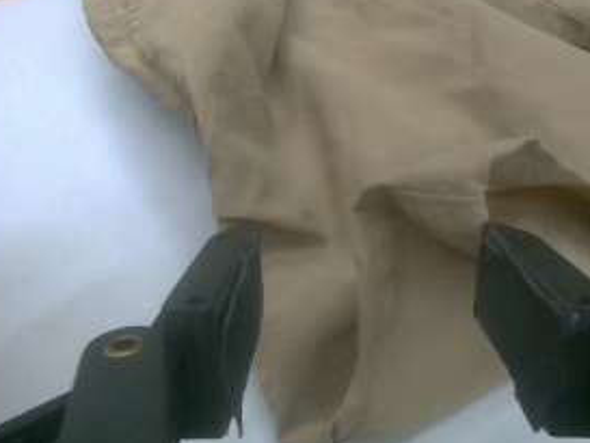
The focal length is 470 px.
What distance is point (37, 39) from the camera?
0.259 metres

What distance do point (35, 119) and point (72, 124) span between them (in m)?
0.017

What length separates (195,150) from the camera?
8.63 inches

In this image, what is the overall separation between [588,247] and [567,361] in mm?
127

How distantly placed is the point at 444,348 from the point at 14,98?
0.226 m

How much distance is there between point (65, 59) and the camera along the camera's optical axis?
251mm

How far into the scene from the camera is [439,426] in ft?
0.512

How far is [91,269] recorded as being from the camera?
7.33 inches

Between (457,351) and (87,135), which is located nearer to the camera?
(457,351)

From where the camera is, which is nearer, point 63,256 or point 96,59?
point 63,256

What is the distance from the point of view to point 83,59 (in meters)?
0.251

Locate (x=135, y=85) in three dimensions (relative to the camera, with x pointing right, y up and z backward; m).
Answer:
(-0.080, 0.068, -0.242)

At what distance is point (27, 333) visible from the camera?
0.172m

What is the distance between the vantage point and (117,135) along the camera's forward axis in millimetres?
223

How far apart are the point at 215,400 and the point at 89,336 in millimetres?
119

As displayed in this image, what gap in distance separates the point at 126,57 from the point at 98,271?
0.308 feet

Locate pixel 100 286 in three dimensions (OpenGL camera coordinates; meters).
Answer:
(-0.074, -0.025, -0.182)

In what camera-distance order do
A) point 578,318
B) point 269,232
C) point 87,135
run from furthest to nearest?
point 87,135 > point 269,232 > point 578,318

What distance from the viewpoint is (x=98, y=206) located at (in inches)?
7.94

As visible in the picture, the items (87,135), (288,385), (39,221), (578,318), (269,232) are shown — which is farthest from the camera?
(87,135)

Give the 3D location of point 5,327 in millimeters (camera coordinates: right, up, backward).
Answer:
(-104, -38, -173)

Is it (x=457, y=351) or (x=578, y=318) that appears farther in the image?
(x=457, y=351)

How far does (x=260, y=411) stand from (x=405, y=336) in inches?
2.19
